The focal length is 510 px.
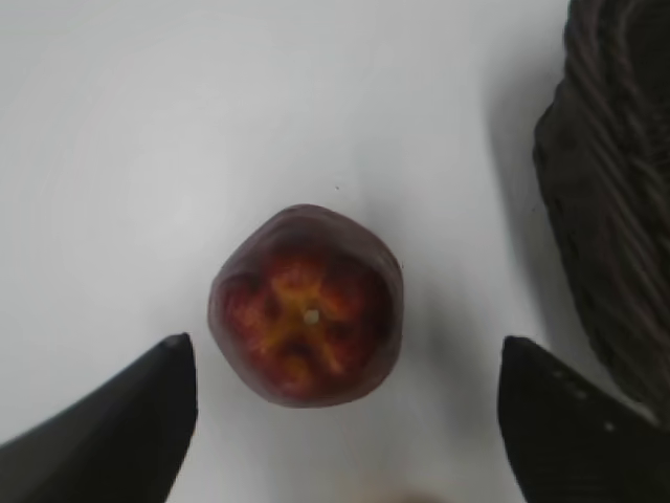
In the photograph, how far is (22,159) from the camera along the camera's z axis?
0.217m

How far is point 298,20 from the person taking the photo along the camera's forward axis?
0.771 feet

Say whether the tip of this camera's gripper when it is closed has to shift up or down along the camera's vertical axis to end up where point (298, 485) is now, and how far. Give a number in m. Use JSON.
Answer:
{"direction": "down", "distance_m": 0.081}

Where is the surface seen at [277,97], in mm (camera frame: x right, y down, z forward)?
(-26, -62, 233)

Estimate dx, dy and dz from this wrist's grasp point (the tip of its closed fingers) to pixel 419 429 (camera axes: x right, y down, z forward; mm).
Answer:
(37, 59, 121)

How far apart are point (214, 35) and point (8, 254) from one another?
0.418 feet

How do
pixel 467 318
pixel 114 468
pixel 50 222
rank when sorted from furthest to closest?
pixel 467 318 → pixel 50 222 → pixel 114 468

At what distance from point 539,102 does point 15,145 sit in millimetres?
236

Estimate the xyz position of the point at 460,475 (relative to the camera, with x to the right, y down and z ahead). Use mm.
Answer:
(59, 113, 245)

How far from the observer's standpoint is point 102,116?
0.729ft

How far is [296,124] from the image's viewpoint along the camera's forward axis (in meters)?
0.234

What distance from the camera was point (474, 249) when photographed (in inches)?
9.70

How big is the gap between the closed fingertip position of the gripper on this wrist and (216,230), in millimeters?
126

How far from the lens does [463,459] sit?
245 millimetres

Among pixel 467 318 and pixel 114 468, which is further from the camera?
pixel 467 318

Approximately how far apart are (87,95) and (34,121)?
0.079ft

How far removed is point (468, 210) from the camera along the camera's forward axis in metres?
0.246

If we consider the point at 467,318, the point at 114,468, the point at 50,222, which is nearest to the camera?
the point at 114,468

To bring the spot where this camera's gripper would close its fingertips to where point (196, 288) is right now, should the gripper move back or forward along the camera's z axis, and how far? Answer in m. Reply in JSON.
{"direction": "forward", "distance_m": 0.107}

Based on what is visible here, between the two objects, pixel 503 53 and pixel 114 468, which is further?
pixel 503 53

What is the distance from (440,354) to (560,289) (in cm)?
6.7

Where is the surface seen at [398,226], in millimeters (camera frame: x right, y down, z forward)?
(30, -4, 241)

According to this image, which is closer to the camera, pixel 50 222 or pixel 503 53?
pixel 50 222

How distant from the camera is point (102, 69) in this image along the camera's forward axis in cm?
22.2

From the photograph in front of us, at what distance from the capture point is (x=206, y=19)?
0.229m

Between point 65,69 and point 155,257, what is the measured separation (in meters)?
0.088

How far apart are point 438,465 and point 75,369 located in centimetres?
16.8
